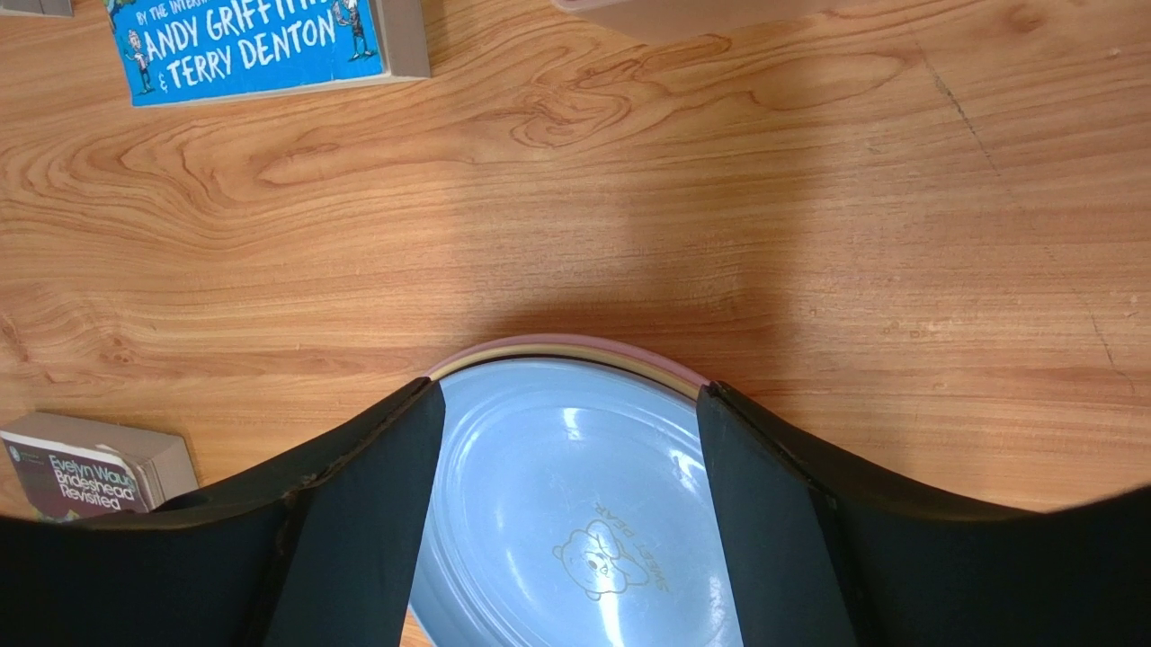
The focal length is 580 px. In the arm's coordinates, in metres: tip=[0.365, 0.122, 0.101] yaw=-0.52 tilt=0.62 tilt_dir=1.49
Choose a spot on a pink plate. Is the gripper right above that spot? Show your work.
Pink plate: at (568, 342)
Going straight down, the gripper lands at: (633, 297)
Gap right in the image: about -0.016 m
Gap up in the image: about -0.009 m
Image right, in the arm's axes = (cos(yaw), sin(yaw)) = (cos(-0.52), sin(-0.52)) = (0.868, -0.497)
Image up, in the arm's axes = (-sin(yaw), cos(yaw)) = (0.497, 0.868)
Move = gap right * image right + gap up * image up = -0.016 * (0.868, -0.497) + (-0.009) * (0.497, 0.868) = (-0.018, 0.000) m
New position = tip + move = (0.365, 0.122) + (-0.018, 0.000) = (0.347, 0.122) m
Distance to move = sqrt((-0.018)^2 + 0.000^2) = 0.018 m
Lined up (within 0.02 m)? 0.018 < 0.02, so yes
